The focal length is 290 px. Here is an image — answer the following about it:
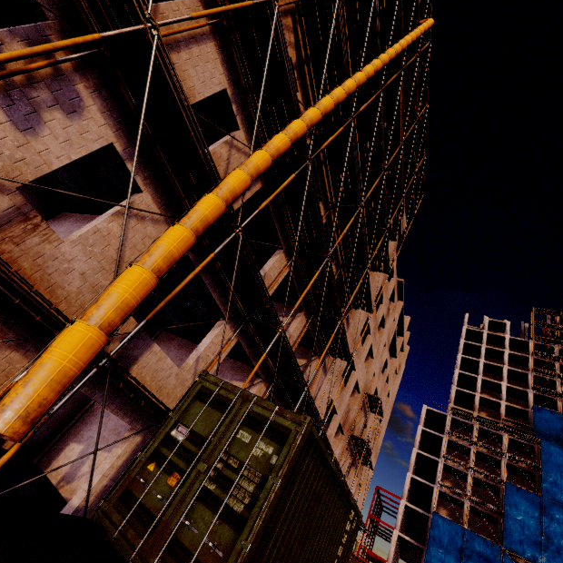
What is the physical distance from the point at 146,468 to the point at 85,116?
6499 mm

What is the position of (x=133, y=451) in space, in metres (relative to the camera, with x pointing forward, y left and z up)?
(7.86, 3.94, -4.56)

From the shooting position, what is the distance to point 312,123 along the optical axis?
26.3ft

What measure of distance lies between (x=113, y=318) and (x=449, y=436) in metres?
65.0

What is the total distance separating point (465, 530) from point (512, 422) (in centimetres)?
2145

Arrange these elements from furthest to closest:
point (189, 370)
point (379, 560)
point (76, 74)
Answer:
1. point (379, 560)
2. point (189, 370)
3. point (76, 74)

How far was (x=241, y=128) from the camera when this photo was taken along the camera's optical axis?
917 centimetres

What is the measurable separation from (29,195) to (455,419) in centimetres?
6321

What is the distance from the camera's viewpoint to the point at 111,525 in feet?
13.8

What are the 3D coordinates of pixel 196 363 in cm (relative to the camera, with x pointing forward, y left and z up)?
(922, 267, -259)

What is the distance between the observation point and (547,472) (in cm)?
4116

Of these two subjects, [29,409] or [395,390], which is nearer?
[29,409]

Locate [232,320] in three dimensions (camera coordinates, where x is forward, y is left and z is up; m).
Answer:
(10.33, 1.71, -1.37)

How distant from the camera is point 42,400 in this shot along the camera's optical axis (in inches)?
113

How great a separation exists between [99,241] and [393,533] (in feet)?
183

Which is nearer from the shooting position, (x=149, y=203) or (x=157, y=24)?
(x=157, y=24)

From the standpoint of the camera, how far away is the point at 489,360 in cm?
6430

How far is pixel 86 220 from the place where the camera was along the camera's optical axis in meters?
10.7

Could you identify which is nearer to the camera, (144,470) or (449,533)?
(144,470)

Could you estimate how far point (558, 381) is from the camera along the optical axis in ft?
177

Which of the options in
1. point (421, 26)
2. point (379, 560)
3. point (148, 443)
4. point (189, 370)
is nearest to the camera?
point (148, 443)

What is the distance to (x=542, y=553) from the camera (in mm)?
35970

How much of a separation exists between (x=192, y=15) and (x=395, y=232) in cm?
2130
